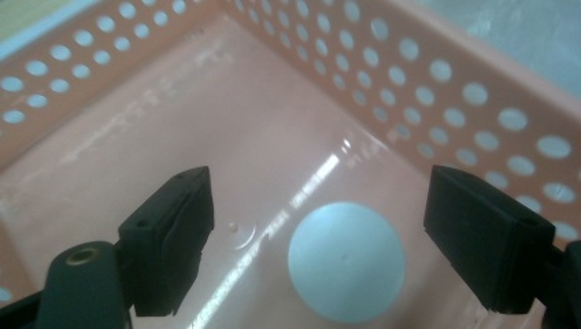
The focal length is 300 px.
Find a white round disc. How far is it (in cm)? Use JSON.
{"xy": [345, 262], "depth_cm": 10.2}
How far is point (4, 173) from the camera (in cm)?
18.4
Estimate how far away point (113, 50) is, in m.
0.188
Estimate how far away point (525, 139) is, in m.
0.104
